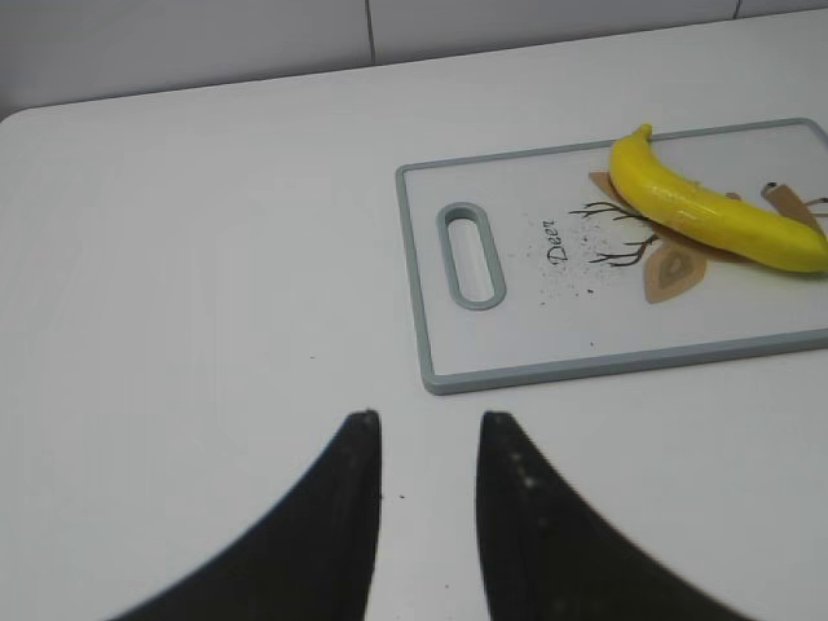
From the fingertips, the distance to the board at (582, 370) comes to twelve inches.
